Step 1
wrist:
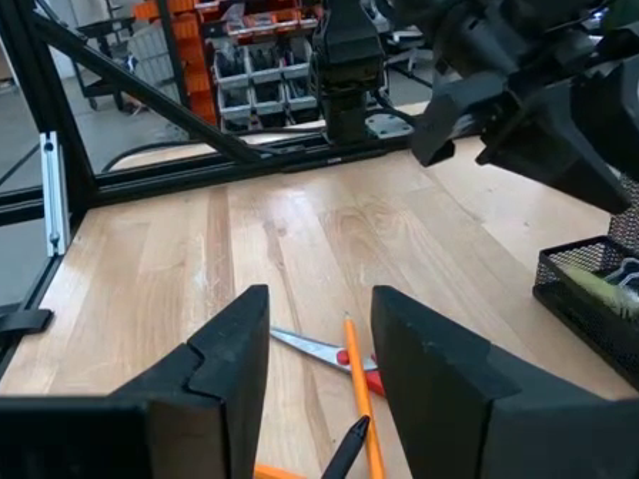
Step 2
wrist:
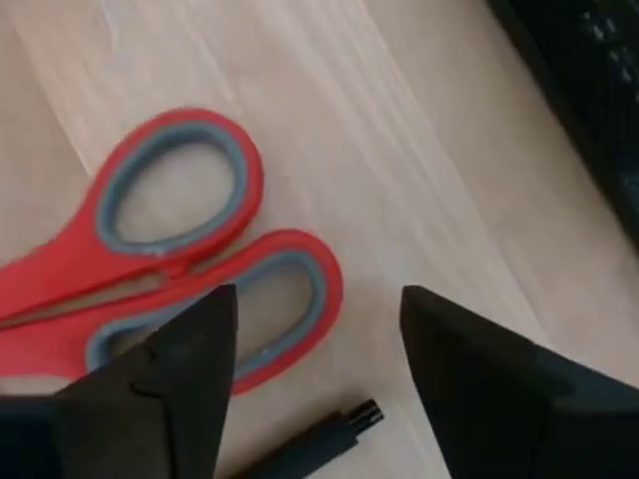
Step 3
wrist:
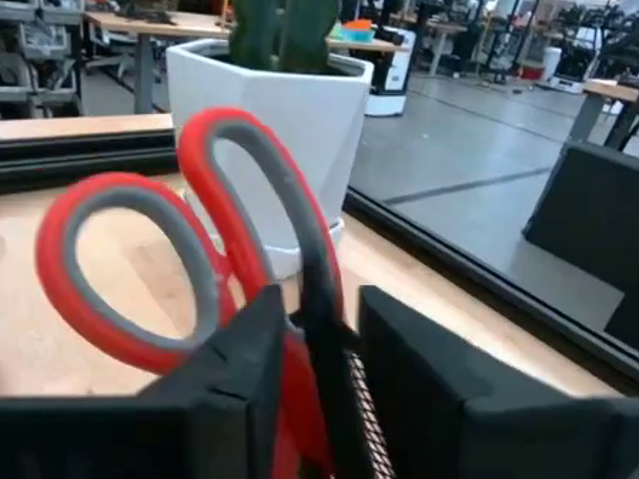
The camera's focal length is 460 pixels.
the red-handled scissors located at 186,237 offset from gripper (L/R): left 31 mm
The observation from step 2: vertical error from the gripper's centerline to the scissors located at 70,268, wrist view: up 4 mm
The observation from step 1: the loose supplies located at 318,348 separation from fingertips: 222 mm
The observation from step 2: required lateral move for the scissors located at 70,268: left
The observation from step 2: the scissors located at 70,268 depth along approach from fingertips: 10 mm
